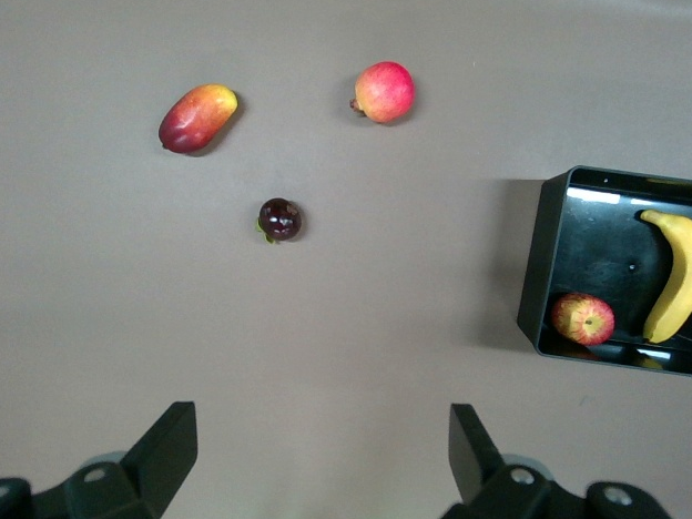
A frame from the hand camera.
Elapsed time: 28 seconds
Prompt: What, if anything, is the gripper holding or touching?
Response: Nothing; the gripper is empty.

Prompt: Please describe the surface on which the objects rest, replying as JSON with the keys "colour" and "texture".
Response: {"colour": "grey", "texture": "smooth and plain"}

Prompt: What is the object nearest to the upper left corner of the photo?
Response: It is a red and yellow mango.

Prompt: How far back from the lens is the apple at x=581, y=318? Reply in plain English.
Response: 0.565 m, roughly.

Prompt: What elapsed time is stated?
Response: 28 seconds

